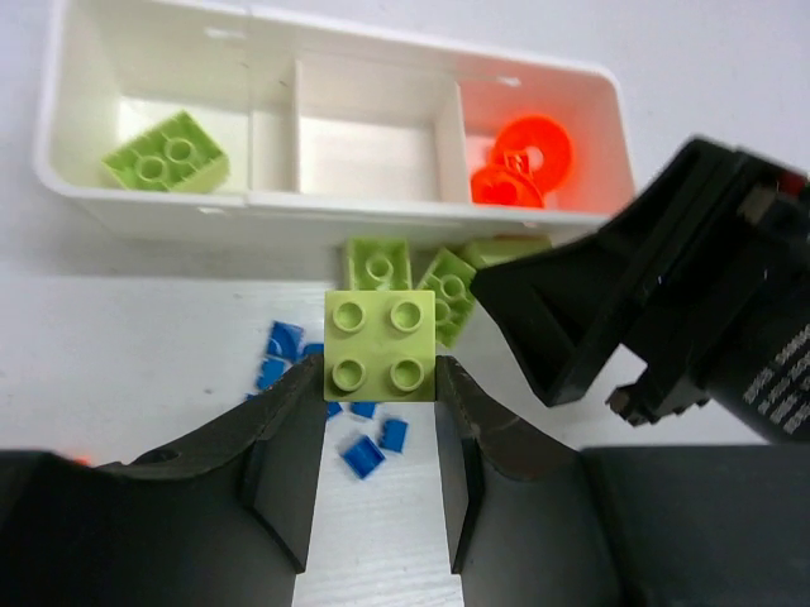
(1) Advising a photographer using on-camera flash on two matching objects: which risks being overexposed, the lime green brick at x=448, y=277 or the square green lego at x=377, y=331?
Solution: the square green lego
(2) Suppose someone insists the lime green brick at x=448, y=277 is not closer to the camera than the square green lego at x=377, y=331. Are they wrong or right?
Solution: right
